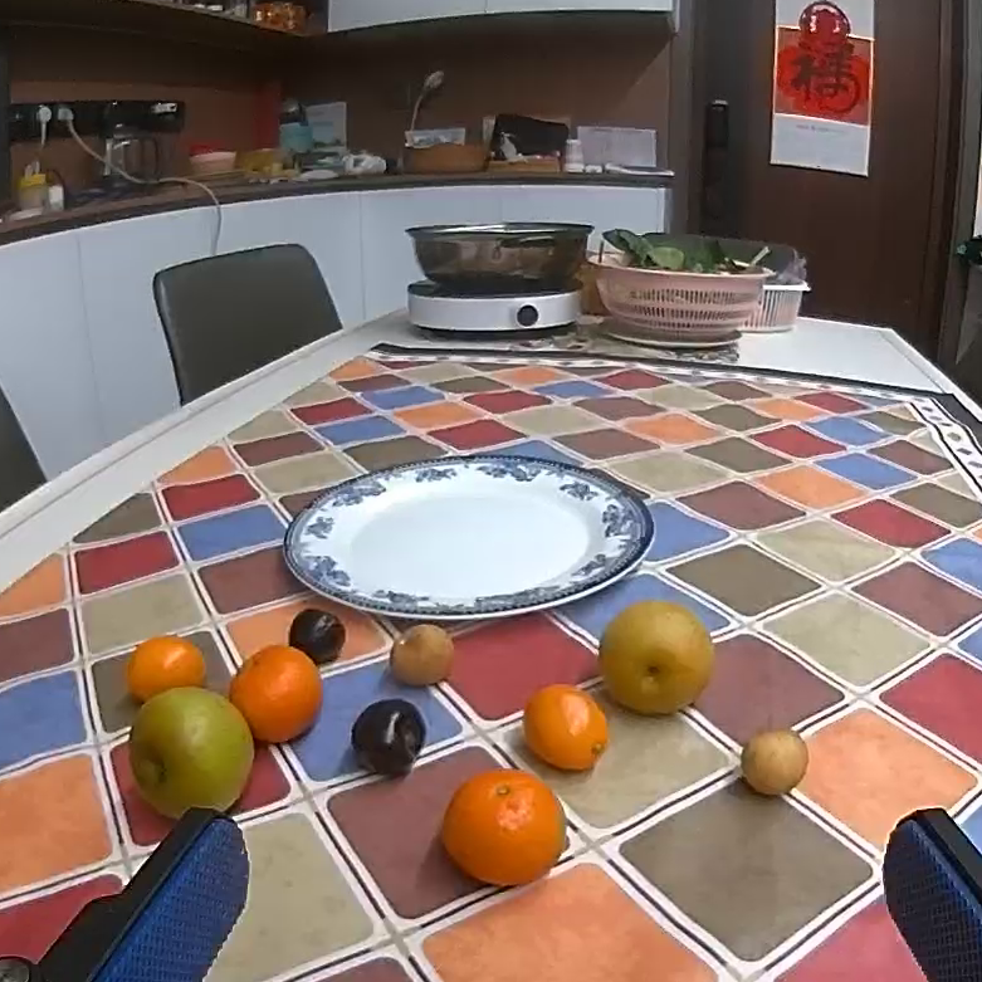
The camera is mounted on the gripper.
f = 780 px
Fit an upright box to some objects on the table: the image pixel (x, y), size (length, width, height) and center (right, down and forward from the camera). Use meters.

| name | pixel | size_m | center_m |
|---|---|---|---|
| orange tangerine | [503, 827] | [0.036, 0.026, 0.033] | [0.002, 0.110, 0.228] |

